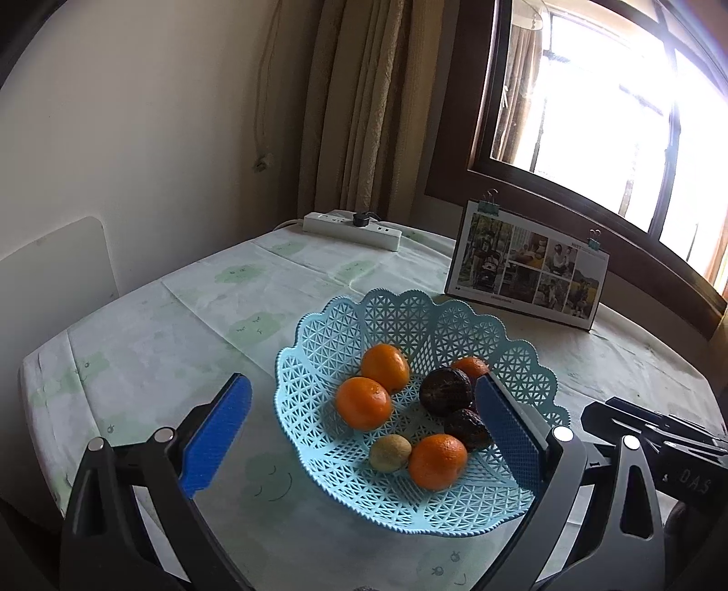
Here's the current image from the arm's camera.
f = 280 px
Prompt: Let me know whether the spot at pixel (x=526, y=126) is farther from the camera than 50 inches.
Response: No.

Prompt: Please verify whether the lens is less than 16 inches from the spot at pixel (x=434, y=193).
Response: No.

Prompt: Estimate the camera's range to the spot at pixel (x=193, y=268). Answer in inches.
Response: About 13.5 inches.

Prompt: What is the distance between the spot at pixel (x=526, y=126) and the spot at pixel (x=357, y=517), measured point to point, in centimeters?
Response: About 114.2 centimeters.

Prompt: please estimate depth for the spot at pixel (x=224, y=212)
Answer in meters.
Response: About 0.671 meters.

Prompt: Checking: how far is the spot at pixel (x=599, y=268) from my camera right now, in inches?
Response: About 13.7 inches.

